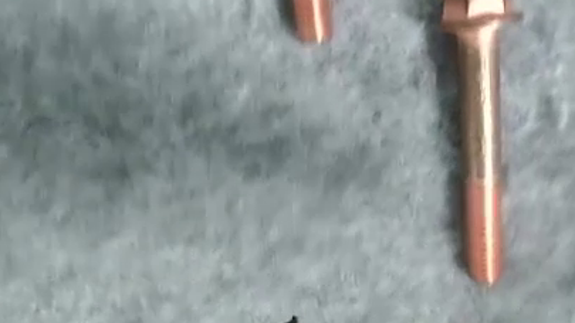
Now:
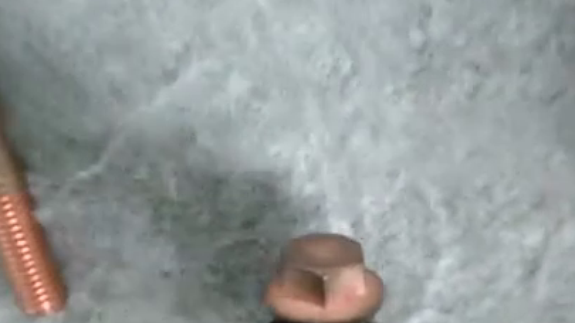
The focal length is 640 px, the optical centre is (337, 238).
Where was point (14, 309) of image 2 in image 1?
[284, 47]
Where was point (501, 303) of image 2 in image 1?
out of view
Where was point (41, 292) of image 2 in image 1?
[321, 22]
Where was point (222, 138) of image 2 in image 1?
out of view
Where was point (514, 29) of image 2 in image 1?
out of view
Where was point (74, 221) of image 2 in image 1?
out of view
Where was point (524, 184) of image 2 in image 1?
out of view
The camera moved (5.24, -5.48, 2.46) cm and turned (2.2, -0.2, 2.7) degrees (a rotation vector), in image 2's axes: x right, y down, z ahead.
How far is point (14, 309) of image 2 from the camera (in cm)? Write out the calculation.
In image 1: (284, 47)
Lens distortion: small
Without the rotation = (284, 47) rotated by (-2.2, 0.2, -2.7) degrees = (279, 76)
Shift in x = 279 - 14 = 265 px
Pixels from centre = 279 - 337 = -58 px
Depth = (focal length · move right - pixels from centre · move ahead) / shift = (640 · 5.24 - (-58) · 2.46) / 265 = (3353.6 - (-142.68)) / 265 = 3496.28 / 265 = 13.2 cm
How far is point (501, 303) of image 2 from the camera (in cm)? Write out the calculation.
In image 1: out of view, so can't triangulate
Depth by eye ≈ 13.1 cm
